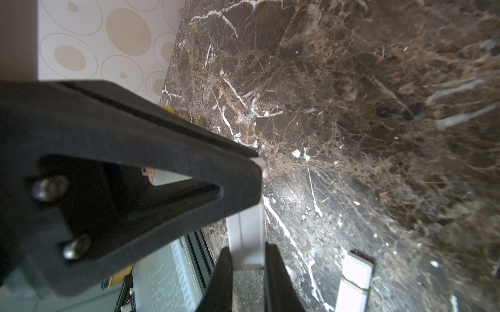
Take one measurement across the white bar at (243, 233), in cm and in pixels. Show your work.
Physical size ≈ 1.9 cm
Edge pixels: (227, 234), (265, 232)
Apparent size = √((265 − 227)² + (234 − 232)²) = 38 px
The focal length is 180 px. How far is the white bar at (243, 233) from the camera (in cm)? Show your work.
Depth = focal length × physical size ÷ apparent size = 180 × 1.9 ÷ 38 = 9.0 cm
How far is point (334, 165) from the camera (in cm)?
15.7
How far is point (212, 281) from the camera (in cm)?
6.8
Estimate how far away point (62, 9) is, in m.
0.404
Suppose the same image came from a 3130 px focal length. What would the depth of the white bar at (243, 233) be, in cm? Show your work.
Depth = focal length × physical size ÷ apparent size = 3130 × 1.9 ÷ 38 = 156.5 cm
